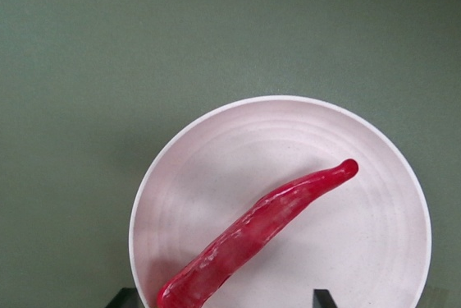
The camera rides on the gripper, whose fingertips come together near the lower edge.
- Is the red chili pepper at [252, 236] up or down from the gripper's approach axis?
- up
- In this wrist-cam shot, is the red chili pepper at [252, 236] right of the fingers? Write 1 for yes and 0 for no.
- 1
